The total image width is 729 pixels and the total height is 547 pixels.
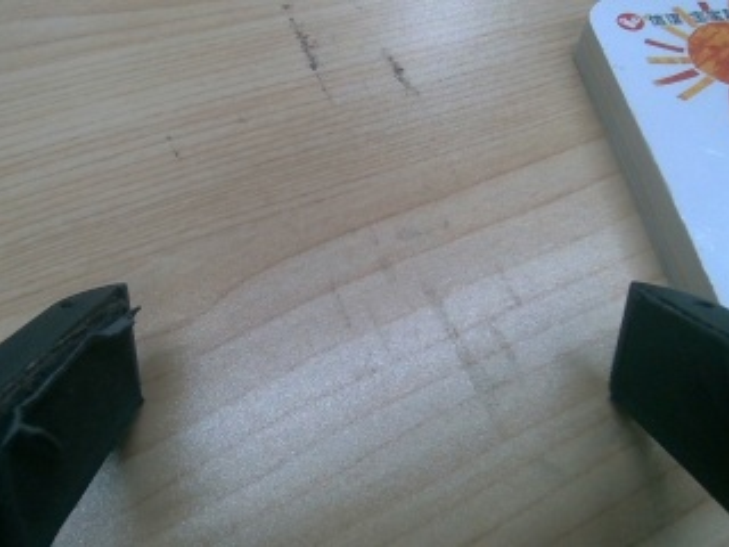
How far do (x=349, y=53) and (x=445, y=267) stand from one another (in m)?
0.070

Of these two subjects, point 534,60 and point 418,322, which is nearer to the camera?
point 418,322

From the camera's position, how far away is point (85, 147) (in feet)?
0.391

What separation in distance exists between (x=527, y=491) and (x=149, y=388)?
0.242 ft

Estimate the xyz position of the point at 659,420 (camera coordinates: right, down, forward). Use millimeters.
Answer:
(46, 23, 81)

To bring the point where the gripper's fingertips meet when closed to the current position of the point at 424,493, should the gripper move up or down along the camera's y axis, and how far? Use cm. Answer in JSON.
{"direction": "down", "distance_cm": 3.2}

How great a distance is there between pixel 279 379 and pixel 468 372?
0.038m

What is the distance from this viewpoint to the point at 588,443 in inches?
3.79

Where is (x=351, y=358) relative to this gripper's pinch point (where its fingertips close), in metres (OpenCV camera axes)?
(-0.002, 0.010, -0.014)

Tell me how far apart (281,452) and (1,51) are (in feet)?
0.454

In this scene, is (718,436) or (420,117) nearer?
(718,436)

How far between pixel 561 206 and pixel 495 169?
1.7 centimetres

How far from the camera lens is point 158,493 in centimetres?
8.6

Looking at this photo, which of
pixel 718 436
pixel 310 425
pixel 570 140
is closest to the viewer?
pixel 718 436

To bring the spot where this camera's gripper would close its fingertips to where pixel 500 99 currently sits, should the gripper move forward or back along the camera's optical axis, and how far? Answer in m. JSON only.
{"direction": "forward", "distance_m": 0.020}

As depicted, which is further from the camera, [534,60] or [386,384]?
[534,60]

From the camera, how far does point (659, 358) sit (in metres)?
0.079

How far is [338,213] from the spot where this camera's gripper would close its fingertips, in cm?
2.2

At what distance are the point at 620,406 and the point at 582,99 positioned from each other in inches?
3.19

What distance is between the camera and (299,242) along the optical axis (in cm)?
11.1

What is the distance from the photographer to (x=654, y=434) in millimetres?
84

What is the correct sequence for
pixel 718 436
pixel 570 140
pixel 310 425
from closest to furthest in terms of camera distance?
pixel 718 436 → pixel 310 425 → pixel 570 140

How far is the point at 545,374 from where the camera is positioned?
101 mm

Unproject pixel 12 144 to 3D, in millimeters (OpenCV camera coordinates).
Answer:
(-90, -33, 118)

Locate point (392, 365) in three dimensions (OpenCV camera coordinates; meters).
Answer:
(0.005, 0.018, 0.100)

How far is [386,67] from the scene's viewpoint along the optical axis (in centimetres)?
13.7

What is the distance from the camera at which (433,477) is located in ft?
0.300
